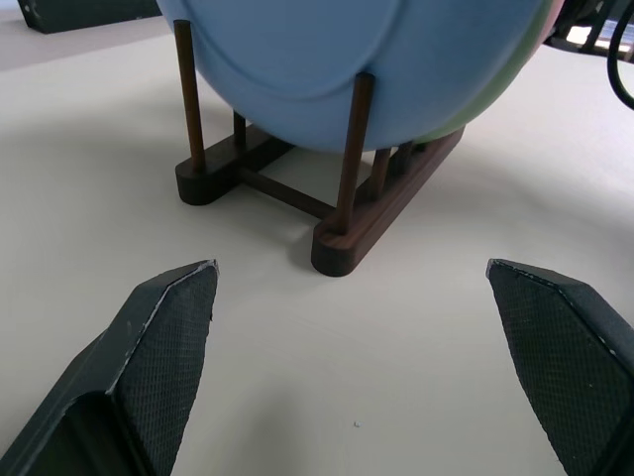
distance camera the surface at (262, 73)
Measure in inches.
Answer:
6.9
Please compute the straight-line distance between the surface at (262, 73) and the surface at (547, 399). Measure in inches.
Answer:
6.4
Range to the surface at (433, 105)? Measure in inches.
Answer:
6.1
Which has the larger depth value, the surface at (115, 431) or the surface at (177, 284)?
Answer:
surface at (177, 284)
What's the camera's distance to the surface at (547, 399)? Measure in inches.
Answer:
3.0
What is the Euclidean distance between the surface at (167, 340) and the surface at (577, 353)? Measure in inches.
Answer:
2.9
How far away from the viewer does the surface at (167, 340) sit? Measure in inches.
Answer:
2.8
